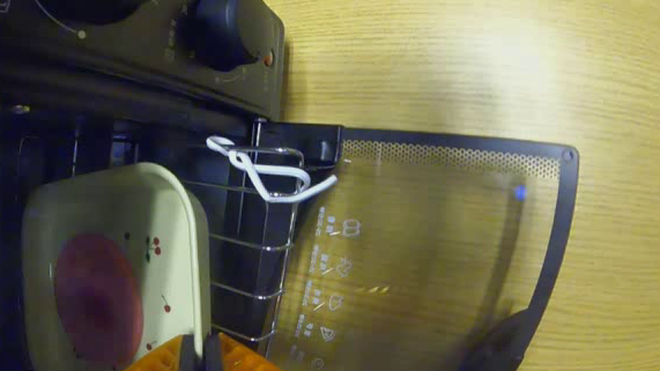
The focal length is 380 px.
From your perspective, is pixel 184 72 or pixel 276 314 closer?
pixel 184 72

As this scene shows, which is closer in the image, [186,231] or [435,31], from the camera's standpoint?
[186,231]

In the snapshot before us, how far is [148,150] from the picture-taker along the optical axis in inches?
7.77

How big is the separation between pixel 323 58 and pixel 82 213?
0.167 m

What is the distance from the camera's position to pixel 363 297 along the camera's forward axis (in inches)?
8.04

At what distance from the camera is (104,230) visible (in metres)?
0.158

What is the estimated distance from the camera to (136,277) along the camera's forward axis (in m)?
0.151

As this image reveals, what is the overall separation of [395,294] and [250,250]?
0.085 m

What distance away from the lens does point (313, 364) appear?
0.696ft

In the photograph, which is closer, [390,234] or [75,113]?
[75,113]

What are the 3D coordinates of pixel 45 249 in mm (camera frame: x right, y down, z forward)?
(-158, 43, 168)

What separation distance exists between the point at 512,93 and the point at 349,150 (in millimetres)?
100

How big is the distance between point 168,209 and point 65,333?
0.404ft

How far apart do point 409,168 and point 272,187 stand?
0.248 ft

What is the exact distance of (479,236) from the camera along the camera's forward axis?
0.612ft

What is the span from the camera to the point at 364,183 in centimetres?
20.4

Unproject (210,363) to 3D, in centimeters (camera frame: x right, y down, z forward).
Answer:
(-3.6, 7.0, 11.2)

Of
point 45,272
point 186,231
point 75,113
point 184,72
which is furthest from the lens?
point 45,272

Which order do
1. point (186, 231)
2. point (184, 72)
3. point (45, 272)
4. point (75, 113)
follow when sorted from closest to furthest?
point (75, 113)
point (184, 72)
point (186, 231)
point (45, 272)

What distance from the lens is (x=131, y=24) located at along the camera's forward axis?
0.093 meters

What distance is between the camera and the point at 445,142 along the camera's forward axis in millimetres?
191

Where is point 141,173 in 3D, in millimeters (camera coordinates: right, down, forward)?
(-78, -6, 144)
